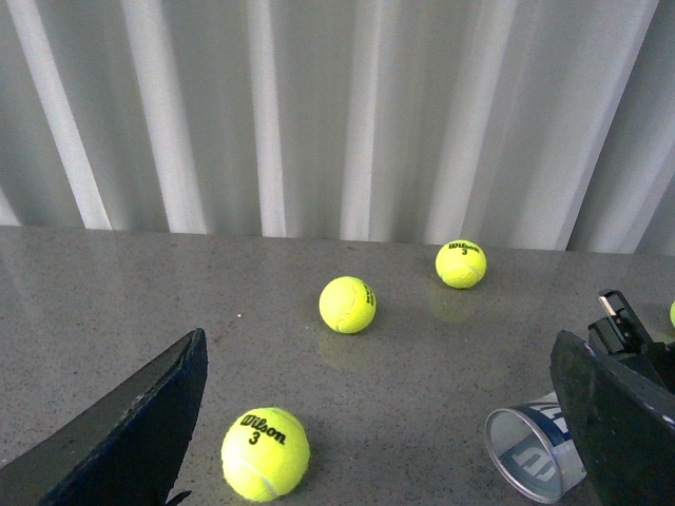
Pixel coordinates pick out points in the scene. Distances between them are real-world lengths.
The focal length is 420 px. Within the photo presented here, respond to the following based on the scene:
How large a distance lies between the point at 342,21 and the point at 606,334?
1.531 feet

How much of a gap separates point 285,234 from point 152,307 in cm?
24.9

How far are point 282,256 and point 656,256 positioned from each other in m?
0.648

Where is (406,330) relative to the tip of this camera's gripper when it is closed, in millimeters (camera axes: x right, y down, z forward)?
(76, 66, 416)

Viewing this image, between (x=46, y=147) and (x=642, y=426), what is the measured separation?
77.8 centimetres

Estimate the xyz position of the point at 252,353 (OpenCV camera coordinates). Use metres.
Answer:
(-0.094, 0.105, 0.467)

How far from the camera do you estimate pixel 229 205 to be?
0.701m

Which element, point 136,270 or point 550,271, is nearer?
point 136,270

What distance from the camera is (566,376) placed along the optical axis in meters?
0.094

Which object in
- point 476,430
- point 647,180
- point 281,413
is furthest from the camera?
point 647,180

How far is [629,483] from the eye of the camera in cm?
7.7

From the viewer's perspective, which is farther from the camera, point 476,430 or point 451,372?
point 451,372

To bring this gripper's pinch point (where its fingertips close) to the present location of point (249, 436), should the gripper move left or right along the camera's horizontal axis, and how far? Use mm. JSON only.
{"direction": "left", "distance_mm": 74}

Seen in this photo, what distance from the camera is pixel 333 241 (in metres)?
0.705

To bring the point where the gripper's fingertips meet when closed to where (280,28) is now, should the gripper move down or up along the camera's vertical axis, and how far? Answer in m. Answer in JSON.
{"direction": "up", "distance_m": 0.310}

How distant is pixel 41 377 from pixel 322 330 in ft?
0.968

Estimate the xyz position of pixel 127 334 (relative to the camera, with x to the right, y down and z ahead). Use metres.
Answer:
(-0.241, 0.087, 0.481)

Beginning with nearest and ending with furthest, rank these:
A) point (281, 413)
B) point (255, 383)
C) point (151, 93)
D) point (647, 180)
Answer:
point (281, 413)
point (255, 383)
point (151, 93)
point (647, 180)

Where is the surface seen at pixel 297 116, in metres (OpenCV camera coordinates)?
(-0.056, -0.203, 0.598)

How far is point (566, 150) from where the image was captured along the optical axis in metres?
0.621

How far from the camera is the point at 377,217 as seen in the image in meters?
0.685

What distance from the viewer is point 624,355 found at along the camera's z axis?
0.303 metres

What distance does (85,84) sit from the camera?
57.4 centimetres

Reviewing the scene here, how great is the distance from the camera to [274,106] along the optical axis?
0.575m

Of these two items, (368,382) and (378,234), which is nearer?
(368,382)

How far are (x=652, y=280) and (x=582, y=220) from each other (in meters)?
0.138

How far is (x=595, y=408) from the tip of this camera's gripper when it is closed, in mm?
47
